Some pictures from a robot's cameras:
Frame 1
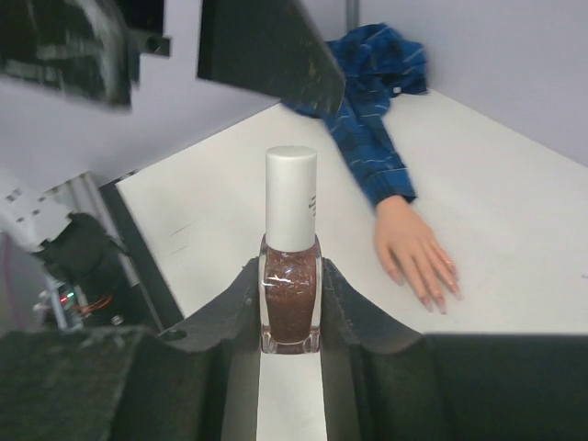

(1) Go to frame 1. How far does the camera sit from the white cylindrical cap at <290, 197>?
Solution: about 11.1 cm
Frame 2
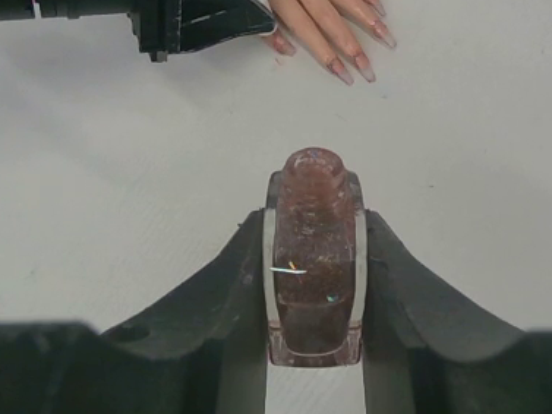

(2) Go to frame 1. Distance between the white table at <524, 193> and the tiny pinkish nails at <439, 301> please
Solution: about 27.1 cm
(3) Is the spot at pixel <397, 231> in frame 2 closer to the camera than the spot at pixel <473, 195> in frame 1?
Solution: yes
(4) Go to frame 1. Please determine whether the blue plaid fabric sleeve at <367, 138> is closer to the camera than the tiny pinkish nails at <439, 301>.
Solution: no
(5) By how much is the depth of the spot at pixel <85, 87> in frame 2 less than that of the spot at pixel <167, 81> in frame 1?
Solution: 26.5 cm
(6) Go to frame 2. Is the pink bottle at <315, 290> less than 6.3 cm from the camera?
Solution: no
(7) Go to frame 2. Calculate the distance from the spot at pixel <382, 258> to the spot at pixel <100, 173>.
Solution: about 37.1 cm
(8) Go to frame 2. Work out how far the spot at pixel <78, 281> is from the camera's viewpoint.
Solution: about 42.3 cm
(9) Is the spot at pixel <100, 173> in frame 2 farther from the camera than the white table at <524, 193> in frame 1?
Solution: no
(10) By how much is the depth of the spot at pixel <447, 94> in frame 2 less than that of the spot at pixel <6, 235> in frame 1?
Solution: 28.4 cm
